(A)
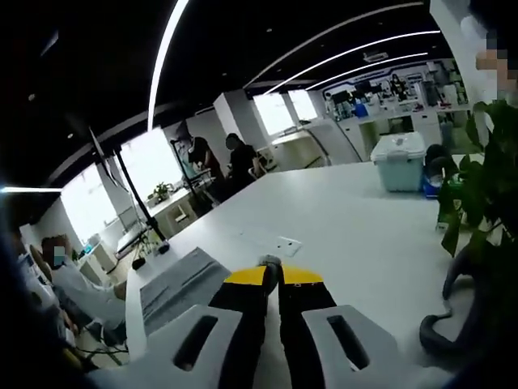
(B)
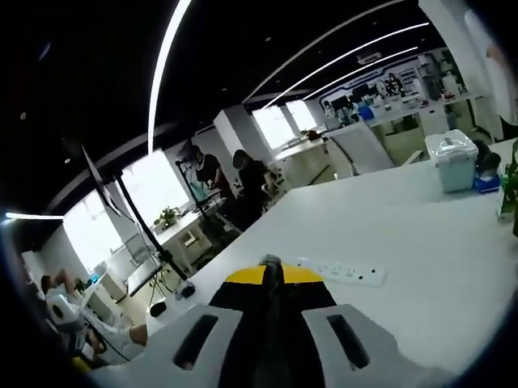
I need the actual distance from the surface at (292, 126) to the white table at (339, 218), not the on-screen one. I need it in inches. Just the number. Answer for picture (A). 225
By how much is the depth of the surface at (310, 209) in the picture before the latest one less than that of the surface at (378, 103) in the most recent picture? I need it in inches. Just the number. 63
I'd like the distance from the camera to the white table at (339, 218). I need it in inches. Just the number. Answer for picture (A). 18
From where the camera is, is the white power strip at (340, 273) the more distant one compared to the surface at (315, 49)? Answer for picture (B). no
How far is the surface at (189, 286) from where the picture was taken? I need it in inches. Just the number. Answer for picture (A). 16
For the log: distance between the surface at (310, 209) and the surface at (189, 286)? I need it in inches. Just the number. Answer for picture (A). 19
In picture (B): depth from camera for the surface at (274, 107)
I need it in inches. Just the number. 206
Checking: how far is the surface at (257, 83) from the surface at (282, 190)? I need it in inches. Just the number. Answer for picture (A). 195
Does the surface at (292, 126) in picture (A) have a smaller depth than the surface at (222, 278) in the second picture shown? no
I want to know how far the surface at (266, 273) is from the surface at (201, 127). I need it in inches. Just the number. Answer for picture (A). 203
